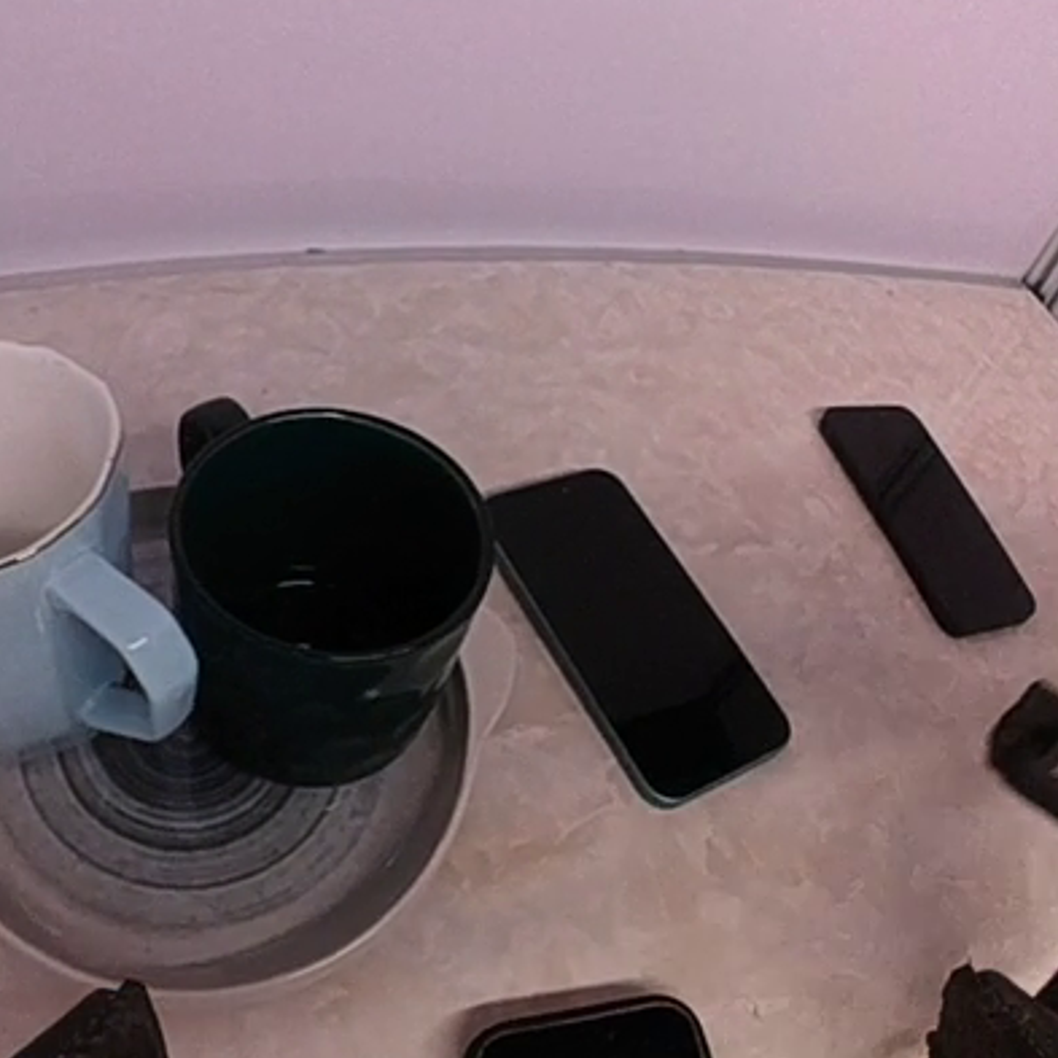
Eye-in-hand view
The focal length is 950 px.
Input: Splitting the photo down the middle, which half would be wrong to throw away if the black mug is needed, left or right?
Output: Left
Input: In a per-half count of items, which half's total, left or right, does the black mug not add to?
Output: Right
